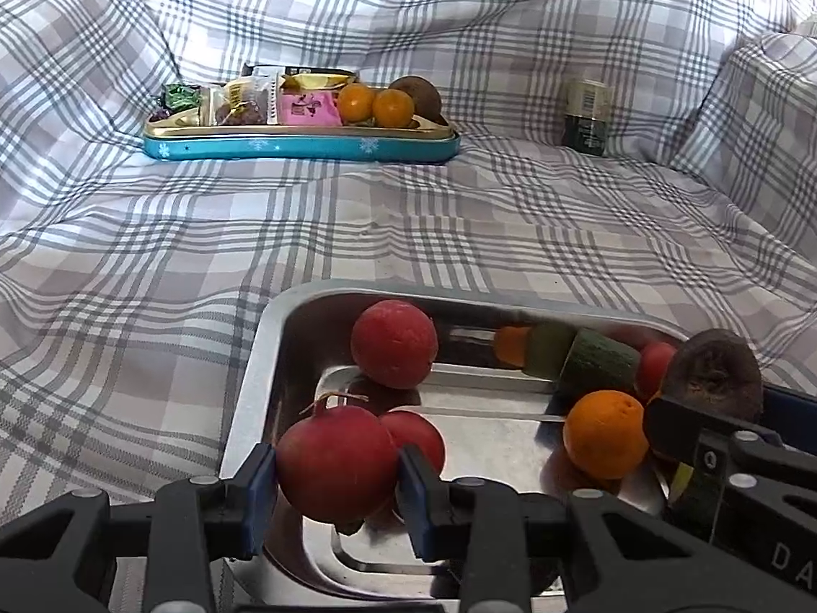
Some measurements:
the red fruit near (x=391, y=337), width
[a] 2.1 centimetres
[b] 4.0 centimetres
[b] 4.0 centimetres
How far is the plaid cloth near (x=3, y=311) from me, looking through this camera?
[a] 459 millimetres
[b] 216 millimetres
[b] 216 millimetres
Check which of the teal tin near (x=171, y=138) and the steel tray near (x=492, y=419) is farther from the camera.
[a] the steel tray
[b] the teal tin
[b] the teal tin
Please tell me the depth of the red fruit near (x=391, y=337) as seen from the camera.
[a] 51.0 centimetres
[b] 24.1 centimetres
[b] 24.1 centimetres
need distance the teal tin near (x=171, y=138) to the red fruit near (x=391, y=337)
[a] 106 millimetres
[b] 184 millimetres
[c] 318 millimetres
[c] 318 millimetres
